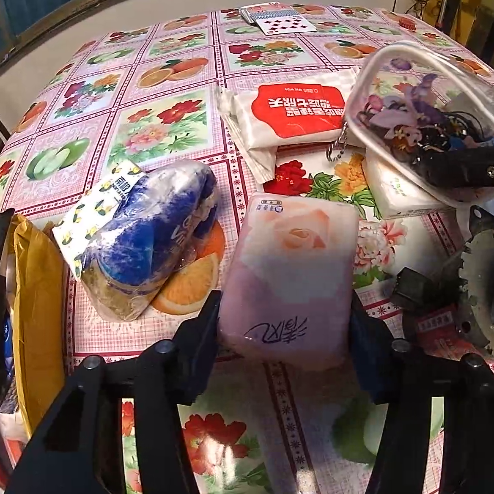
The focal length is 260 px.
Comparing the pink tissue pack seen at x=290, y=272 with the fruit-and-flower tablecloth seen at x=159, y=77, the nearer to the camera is the pink tissue pack.
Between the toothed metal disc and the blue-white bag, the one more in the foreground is the toothed metal disc.
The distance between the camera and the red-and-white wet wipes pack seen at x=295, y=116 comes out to 15 cm.
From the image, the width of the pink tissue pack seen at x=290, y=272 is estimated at 5 cm.
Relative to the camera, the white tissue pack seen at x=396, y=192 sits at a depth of 14 cm.
